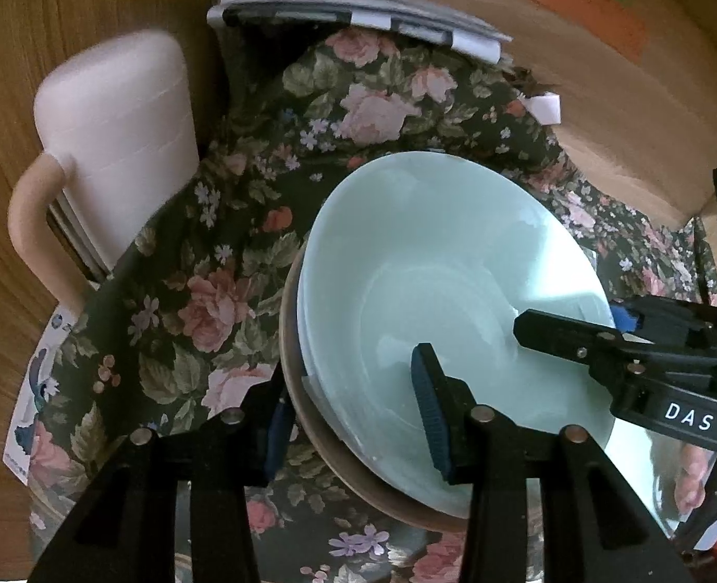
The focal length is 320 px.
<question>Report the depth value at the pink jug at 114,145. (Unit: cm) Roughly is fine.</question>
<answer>9 cm</answer>
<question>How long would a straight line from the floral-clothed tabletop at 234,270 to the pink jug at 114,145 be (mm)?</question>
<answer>115 mm</answer>
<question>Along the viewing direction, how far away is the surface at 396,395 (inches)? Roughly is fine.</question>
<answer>5 in</answer>
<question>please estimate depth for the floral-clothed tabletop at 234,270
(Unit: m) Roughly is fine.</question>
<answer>0.20 m</answer>
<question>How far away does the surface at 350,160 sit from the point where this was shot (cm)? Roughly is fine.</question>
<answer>26 cm</answer>
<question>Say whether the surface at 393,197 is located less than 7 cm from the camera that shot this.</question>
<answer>No</answer>
